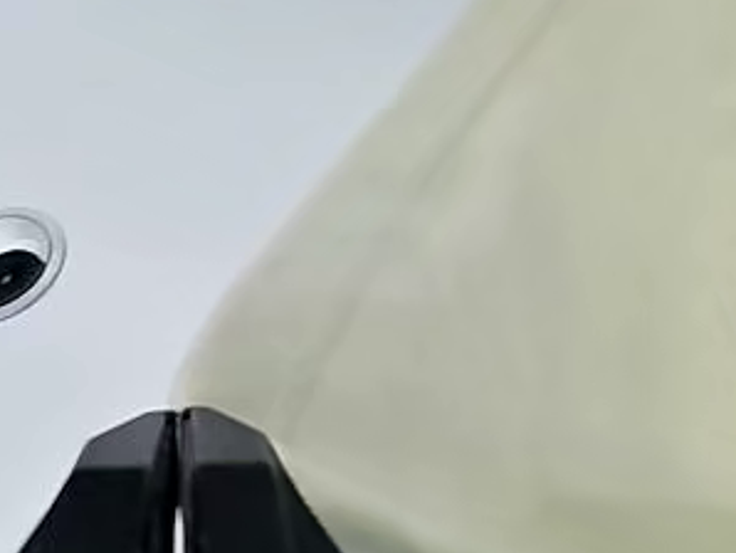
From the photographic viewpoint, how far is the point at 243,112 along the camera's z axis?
0.353 metres

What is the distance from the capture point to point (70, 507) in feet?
0.215

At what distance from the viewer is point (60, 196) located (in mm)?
334

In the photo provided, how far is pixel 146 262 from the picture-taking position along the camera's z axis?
297mm

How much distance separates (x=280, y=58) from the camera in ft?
1.236

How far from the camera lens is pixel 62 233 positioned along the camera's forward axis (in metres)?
0.317

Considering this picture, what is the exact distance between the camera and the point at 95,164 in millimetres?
345

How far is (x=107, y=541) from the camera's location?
0.062m
